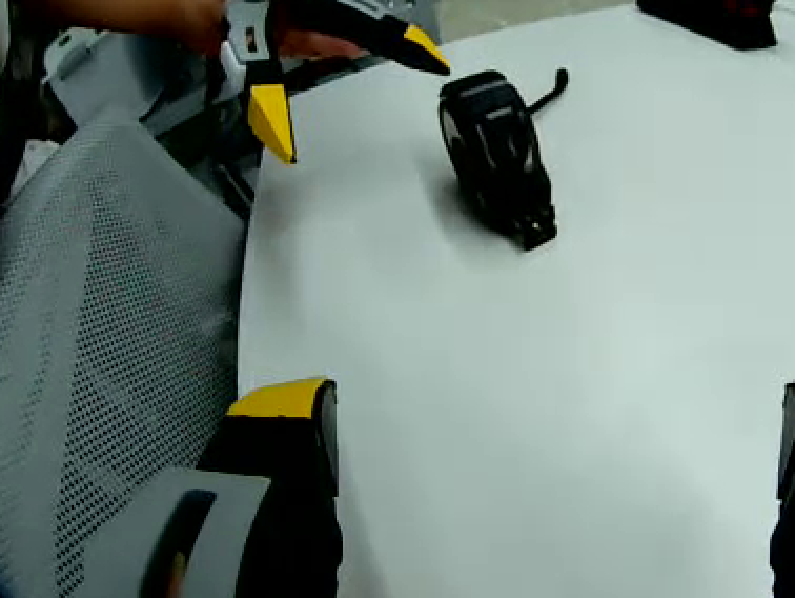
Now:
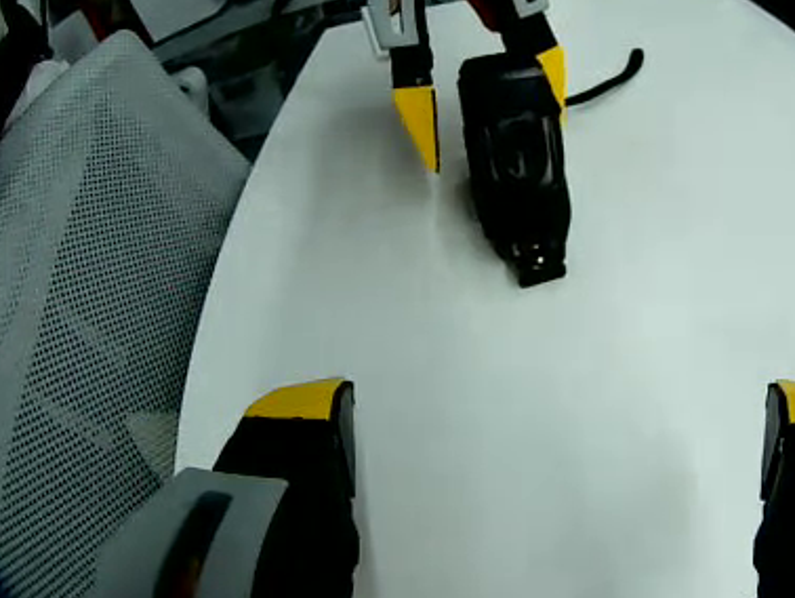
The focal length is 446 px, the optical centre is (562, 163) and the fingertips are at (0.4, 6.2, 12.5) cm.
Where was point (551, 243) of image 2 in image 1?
[542, 212]
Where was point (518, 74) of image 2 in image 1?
[490, 85]
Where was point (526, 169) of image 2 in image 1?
[516, 150]
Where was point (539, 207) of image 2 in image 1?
[527, 182]
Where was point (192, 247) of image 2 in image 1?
[206, 304]
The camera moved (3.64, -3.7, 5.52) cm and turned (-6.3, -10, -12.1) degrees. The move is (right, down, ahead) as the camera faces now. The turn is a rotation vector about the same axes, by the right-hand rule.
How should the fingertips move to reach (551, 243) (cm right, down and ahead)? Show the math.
Match in image 1: (542, 212)
Lens distortion: small
Corrected for the turn = (542, 212) rotated by (6.3, 10, 12.1) degrees = (615, 166)
Shift in y = 166 - 243 = -77 px
Pixels from centre = 166 - 163 = 3 px
Depth = (focal length · move down - pixels from centre · move ahead) / shift = (446 · (-3.7) - 3 · 5.52) / (-77) = (-1650.2 - 16.56) / (-77) = -1666.76 / (-77) = 21.6 cm
Right of the camera = (x - centre x) · depth / focal length = (551 - 562) · 21.6 / 446 = -0.5 cm
Down from the camera = (y - centre y) · depth / focal length = (243 - 163) · 21.6 / 446 = 3.9 cm
From the fingertips = (right, down, depth) - fingertips = (-0.5, 3.9, 21.6) - (0.4, 6.2, 12.5) = (-0.9, -2.3, 9.1) cm
If I closed now, would that point be between the fingertips? no
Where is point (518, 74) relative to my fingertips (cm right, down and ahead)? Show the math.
Match in image 1: (490, 85)
Lens distortion: small
Corrected for the turn = (490, 85) rotated by (6.3, 10, 12.1) degrees = (591, 29)
Shift in x = 591 - 518 = 73 px
Pixels from centre = 591 - 562 = 29 px
Depth = (focal length · move right - pixels from centre · move ahead) / shift = (446 · 3.64 - 29 · 5.52) / 73 = (1623.44 - 160.08) / 73 = 1463.36 / 73 = 20.0 cm
Right of the camera = (x - centre x) · depth / focal length = (518 - 562) · 20.0 / 446 = -2.0 cm
Down from the camera = (y - centre y) · depth / focal length = (74 - 163) · 20.0 / 446 = -4.0 cm
From the fingertips = (right, down, depth) - fingertips = (-2.0, -4.0, 20.0) - (0.4, 6.2, 12.5) = (-2.4, -10.2, 7.5) cm
If I closed now, would that point be between the fingertips? no
